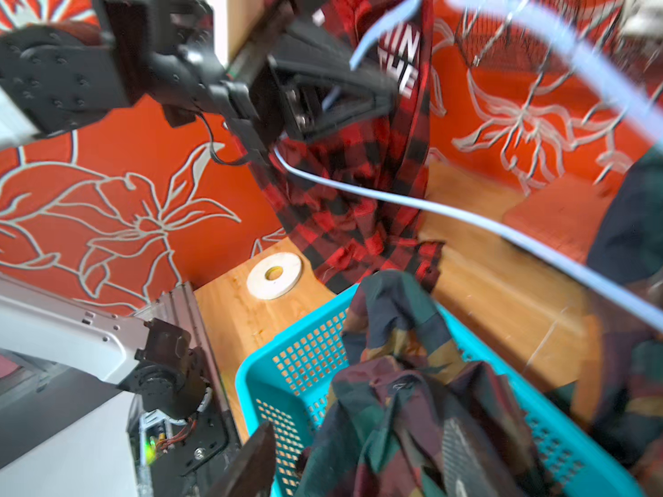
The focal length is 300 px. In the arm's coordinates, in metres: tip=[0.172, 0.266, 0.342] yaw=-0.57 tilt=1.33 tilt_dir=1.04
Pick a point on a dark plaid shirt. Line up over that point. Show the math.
Dark plaid shirt: at (355, 235)
Where the gripper would land: below the picture
Gap right in the picture ≈ -0.053 m
Gap up in the picture ≈ 0.395 m
Picture right, in the arm's axes = (cos(yaw), sin(yaw)) = (cos(-0.57), sin(-0.57)) = (0.842, -0.540)
Picture up, in the arm's axes = (-sin(yaw), cos(yaw)) = (0.540, 0.842)
Move = gap right · picture right + gap up · picture up = -0.053 · (0.842, -0.540) + 0.395 · (0.540, 0.842) = (0.169, 0.361) m
Goal = tip + move = (0.172, 0.266) + (0.169, 0.361) = (0.341, 0.627) m
Distance to move = √(0.169² + 0.361²) = 0.399 m
Lined up before moving (within 0.02 m)? 0.399 ≥ 0.02, so no
